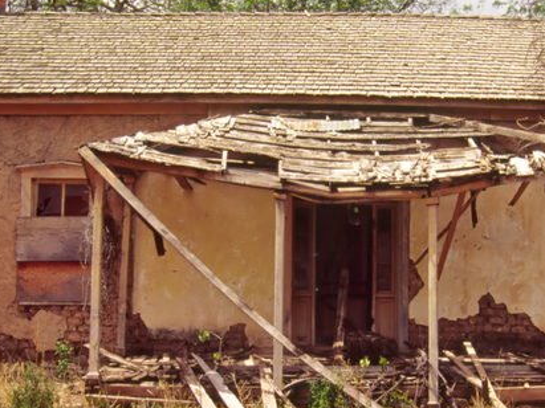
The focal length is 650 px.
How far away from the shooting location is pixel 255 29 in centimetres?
1131

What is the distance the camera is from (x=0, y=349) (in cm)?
907

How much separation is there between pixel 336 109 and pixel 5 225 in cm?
471

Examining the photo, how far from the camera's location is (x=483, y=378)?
22.5ft

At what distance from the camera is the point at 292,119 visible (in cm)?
823

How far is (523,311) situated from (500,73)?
3.47m

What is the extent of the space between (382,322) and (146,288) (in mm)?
3224

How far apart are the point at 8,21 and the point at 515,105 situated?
337 inches

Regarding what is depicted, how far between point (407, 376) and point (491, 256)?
2.51 metres

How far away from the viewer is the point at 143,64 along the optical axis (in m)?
9.96

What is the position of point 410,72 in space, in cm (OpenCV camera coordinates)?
(201, -191, 932)

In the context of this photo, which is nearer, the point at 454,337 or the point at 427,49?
the point at 454,337

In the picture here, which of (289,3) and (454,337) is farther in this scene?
(289,3)

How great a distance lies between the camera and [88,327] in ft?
29.4

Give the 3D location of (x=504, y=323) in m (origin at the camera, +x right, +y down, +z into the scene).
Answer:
(3.13, 1.61, 8.32)

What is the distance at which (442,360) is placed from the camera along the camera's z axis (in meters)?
7.42

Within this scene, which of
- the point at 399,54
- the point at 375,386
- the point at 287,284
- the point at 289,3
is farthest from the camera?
the point at 289,3

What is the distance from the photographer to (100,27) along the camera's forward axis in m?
11.6

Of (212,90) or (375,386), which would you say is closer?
(375,386)

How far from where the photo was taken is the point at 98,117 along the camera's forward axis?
923cm

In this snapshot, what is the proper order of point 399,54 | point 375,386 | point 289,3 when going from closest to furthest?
1. point 375,386
2. point 399,54
3. point 289,3

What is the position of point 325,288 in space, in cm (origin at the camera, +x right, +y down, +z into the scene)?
(74, 117, 887)

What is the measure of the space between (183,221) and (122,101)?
1801mm
